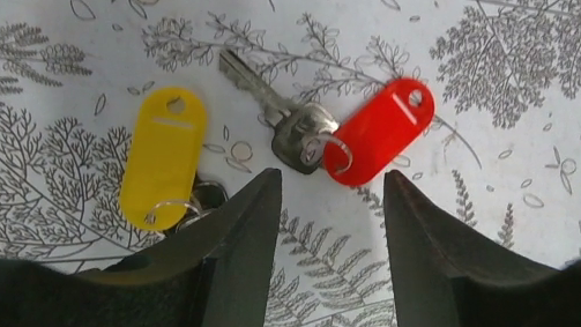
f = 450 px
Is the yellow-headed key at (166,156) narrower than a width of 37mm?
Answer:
yep
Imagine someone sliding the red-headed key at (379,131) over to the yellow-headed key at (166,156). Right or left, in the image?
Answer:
left
